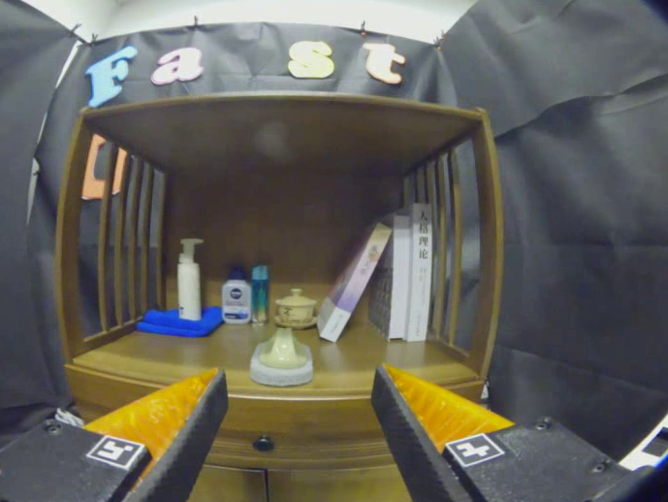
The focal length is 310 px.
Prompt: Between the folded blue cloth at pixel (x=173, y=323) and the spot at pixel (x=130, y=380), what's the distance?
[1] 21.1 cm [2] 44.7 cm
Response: [1] 21.1 cm

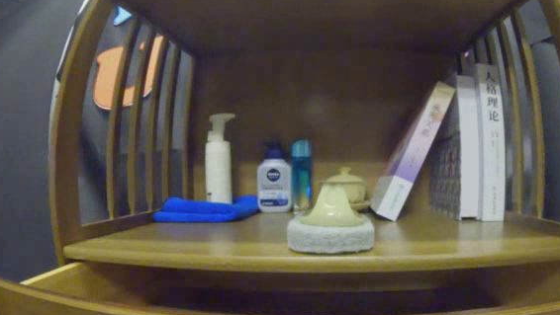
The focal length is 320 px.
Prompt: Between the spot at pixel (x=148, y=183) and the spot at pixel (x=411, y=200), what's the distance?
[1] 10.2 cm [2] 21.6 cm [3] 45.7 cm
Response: [3] 45.7 cm

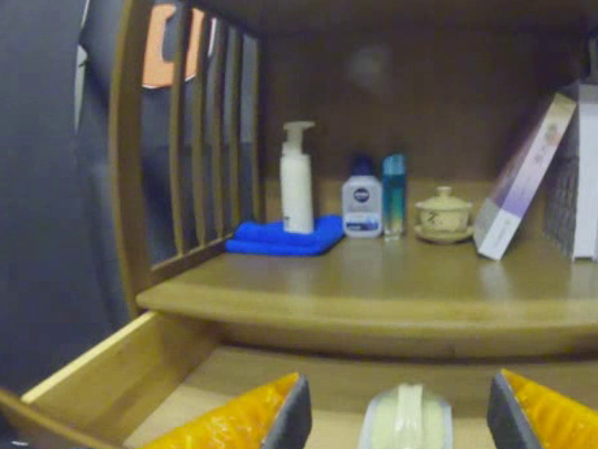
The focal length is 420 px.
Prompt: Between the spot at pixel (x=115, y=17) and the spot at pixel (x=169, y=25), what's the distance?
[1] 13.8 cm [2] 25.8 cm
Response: [2] 25.8 cm

